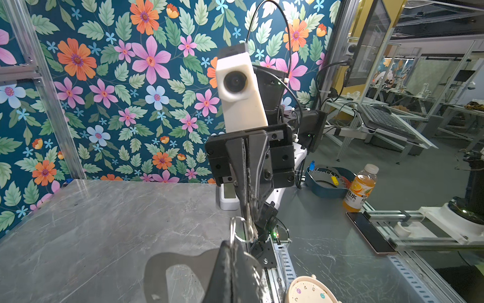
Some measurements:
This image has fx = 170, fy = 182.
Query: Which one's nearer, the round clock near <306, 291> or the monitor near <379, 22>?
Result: round clock
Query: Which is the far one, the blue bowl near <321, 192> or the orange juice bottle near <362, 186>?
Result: blue bowl
